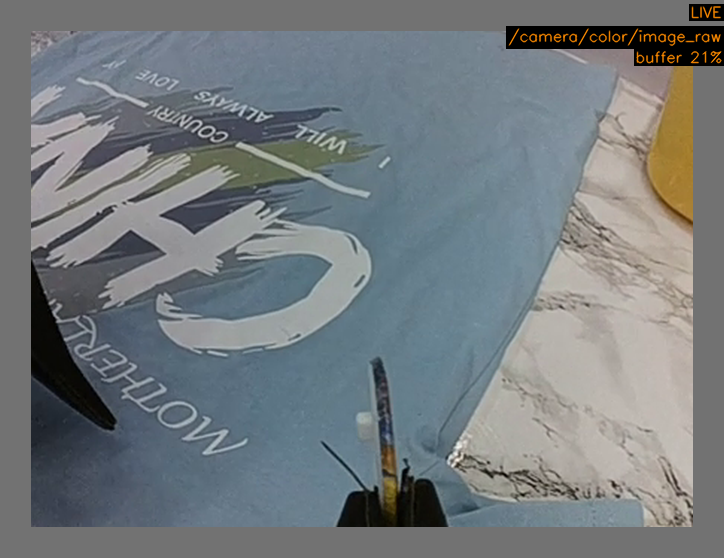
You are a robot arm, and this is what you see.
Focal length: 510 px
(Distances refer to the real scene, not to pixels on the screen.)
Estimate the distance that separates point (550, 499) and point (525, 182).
0.191 m
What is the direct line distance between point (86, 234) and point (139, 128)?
Close to 0.099 m.
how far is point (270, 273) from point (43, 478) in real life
Best guess: 0.146 m.
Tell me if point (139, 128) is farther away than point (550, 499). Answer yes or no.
Yes
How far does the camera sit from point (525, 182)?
Roughly 0.304 m from the viewpoint.
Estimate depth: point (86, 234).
Looks like 0.261 m.
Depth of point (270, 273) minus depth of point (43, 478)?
My estimate is 0.073 m.
